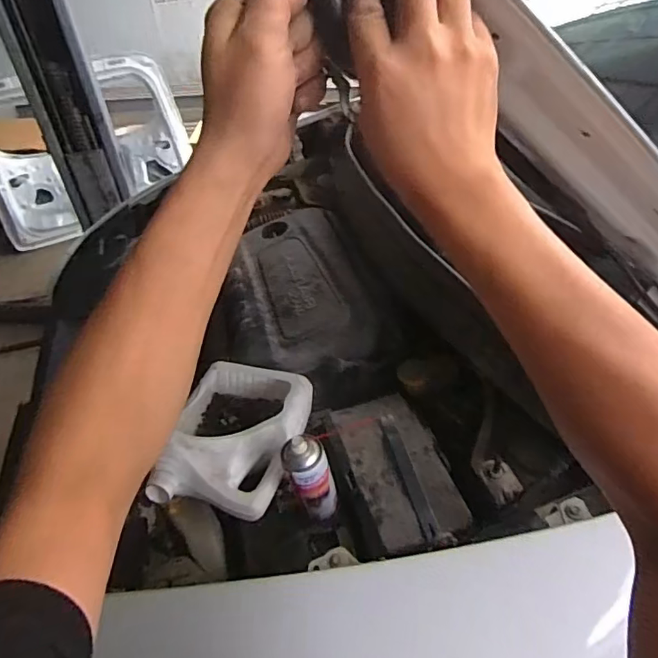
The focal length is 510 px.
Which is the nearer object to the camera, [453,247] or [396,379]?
[453,247]

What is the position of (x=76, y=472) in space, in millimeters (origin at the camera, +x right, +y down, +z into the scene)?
(-147, 84, 297)

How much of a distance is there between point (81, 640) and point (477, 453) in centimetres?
71.0

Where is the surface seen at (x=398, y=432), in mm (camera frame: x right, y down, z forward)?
(117, 173, 854)

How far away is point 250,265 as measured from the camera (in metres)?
1.308

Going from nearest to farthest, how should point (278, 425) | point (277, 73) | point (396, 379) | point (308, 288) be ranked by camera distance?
point (277, 73)
point (278, 425)
point (396, 379)
point (308, 288)

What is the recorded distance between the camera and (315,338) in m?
1.044

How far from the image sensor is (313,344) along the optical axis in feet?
3.412

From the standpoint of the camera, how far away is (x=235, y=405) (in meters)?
0.996

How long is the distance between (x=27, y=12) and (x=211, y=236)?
2.352 m

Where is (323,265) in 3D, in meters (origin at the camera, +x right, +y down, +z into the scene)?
(-0.013, -0.149, 1.197)

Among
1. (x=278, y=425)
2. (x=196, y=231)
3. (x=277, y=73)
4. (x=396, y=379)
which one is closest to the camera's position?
(x=277, y=73)

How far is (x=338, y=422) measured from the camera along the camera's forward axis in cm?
91.4

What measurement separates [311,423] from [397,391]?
0.185 metres

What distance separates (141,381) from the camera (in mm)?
311

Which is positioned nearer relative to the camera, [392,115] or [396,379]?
[392,115]

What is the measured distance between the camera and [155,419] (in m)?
0.328

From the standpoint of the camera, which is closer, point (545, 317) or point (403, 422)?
point (545, 317)

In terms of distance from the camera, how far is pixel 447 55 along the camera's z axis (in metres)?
0.265

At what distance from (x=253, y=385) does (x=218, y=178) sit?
74.0 centimetres

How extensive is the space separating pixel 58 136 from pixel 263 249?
1.444 meters

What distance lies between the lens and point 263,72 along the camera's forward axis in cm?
26.8

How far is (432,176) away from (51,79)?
236.5 centimetres
